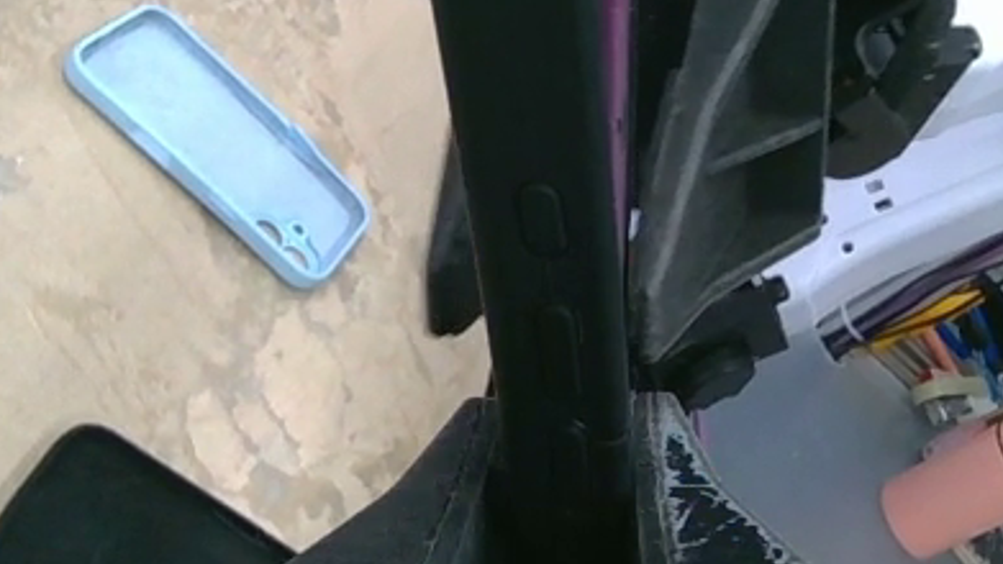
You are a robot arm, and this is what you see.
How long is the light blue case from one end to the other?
about 15.3 centimetres

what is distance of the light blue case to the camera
about 51.9 centimetres

